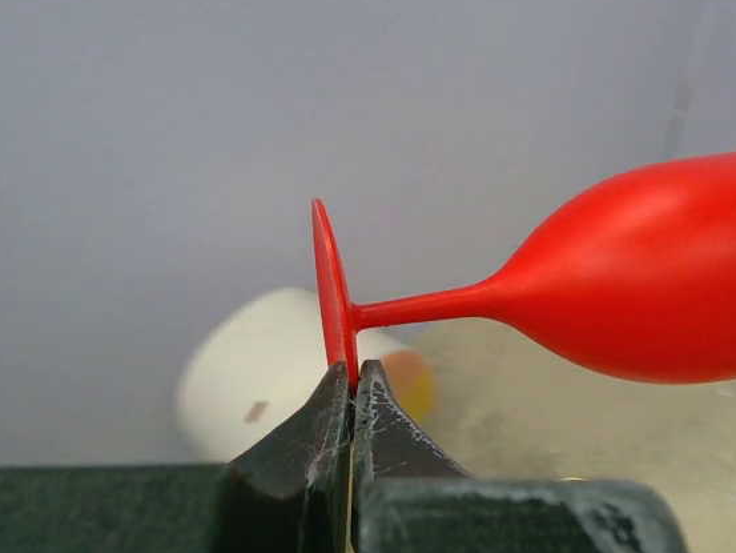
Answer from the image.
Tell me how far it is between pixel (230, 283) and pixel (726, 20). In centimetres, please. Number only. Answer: 79.6
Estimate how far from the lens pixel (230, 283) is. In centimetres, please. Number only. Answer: 62.4
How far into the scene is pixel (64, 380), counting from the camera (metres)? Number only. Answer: 0.589
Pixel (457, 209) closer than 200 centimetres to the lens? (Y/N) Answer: Y
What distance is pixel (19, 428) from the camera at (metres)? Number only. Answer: 0.595
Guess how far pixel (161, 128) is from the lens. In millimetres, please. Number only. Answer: 491
